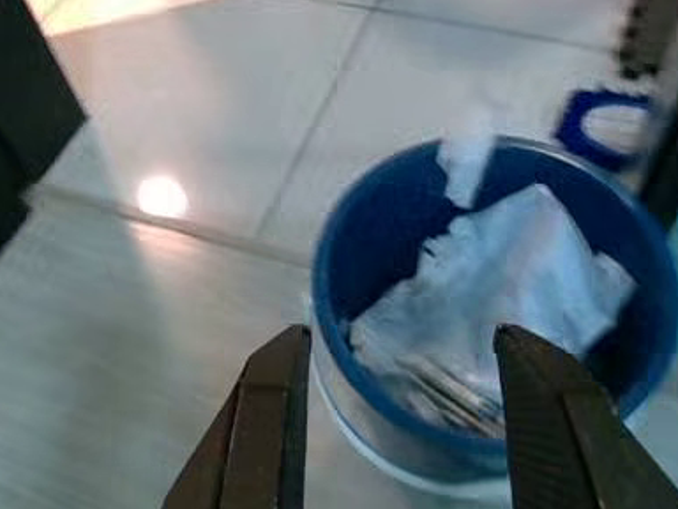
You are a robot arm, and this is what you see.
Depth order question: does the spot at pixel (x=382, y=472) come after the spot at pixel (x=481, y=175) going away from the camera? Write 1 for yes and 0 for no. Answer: 1
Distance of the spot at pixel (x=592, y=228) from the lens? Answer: Its depth is about 62.6cm.
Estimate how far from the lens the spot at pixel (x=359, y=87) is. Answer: 108.7cm from the camera.
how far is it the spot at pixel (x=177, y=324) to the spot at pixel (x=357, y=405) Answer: About 38.2cm, straight-line.
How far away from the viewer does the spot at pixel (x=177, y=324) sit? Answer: Depth: 88.6cm.
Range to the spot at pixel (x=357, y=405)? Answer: 57.2cm from the camera.
